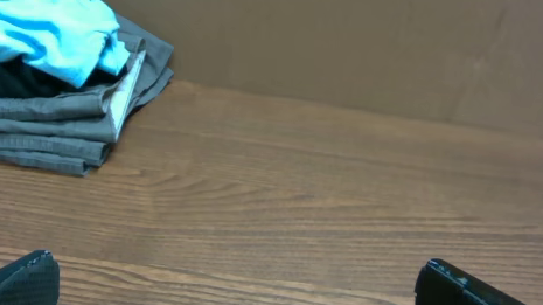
### I'd like to know the distance between the brown cardboard wall at pixel <334, 8> and the point at <404, 157>. Use cm. A rough figure will do. Return JSON.
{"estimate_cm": 23}

### depth of the point at <361, 160> relative to the point at <305, 234>, how much more
Use cm. A rough figure will do. Return JSON.
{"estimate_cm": 14}

### Find the distance between the brown cardboard wall at pixel <334, 8> and the camera. Use cm. A rough figure will do. Return JSON.
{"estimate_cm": 55}

### Given the point at <334, 275> and the point at <484, 247>, return the one farther from the camera. Return JSON.
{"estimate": "point at <484, 247>"}

### Between the point at <193, 222> and the point at <404, 157>, what's closest to the camera? Return JSON.
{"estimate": "point at <193, 222>"}

### In this picture, how far from the camera is the point at <180, 116> in cm? A rough figure will do. Return JSON.
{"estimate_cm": 50}

### What is the true 3D distance from the point at <334, 275> to the point at <180, 116> in cm? A rough figure will do. Return JSON.
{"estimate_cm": 29}

